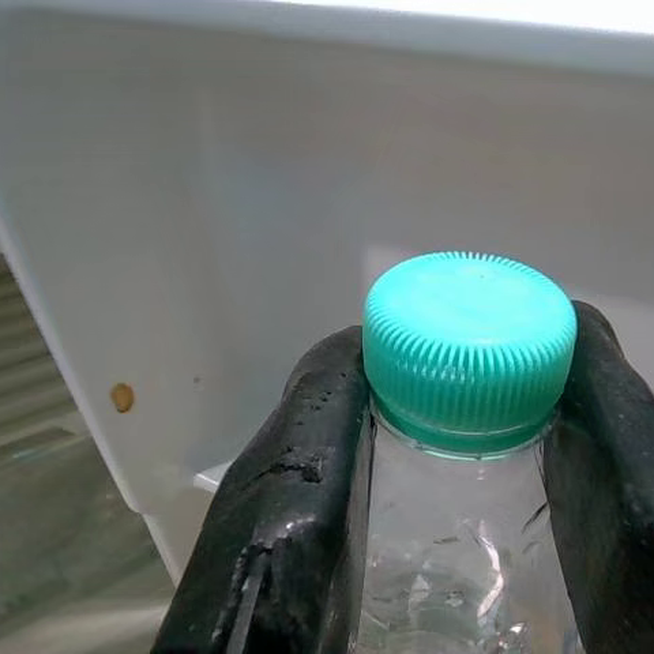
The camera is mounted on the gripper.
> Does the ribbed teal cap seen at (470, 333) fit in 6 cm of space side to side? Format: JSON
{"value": true}
